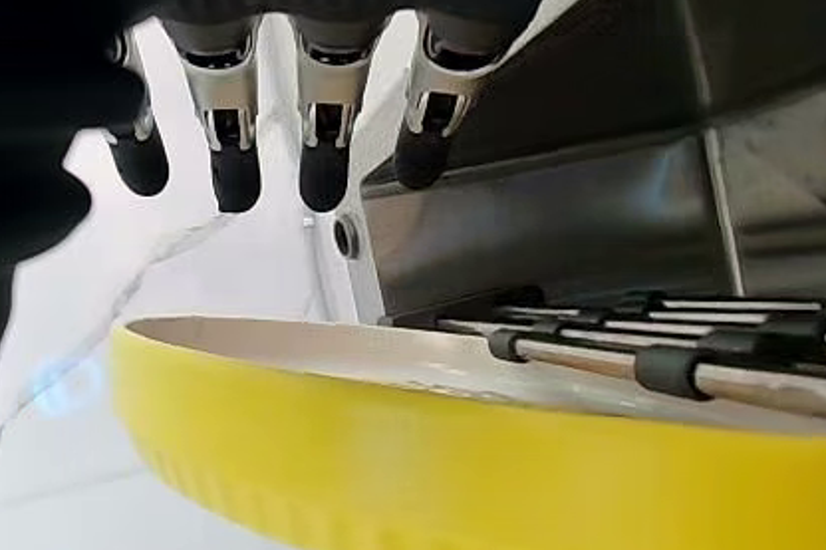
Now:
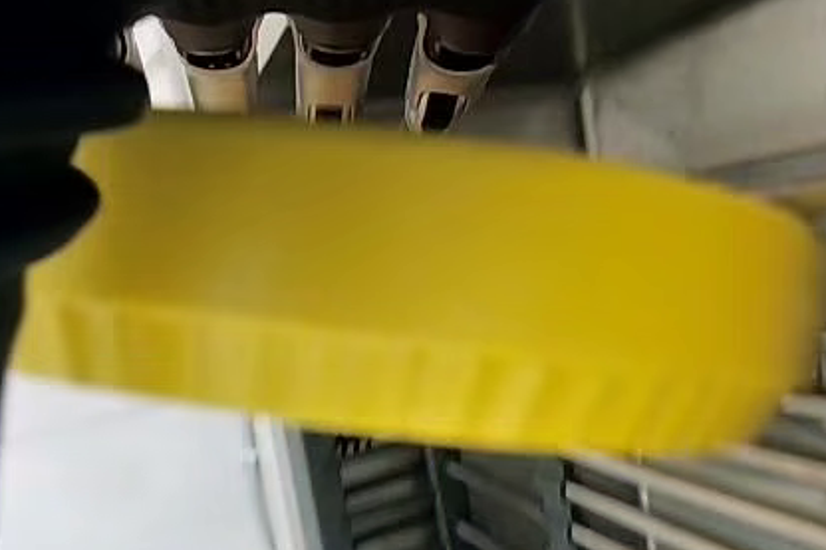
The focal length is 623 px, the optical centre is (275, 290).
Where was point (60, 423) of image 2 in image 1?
hidden
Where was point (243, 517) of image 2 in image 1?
hidden
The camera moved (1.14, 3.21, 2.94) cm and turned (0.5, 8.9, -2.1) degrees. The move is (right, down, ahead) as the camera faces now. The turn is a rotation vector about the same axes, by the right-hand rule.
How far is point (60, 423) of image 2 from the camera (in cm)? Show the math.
Match in image 1: hidden, so can't triangulate
Depth by eye ≈ 45.6 cm
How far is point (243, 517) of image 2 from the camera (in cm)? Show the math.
Match in image 1: hidden, so can't triangulate
Depth by eye ≈ 49.1 cm
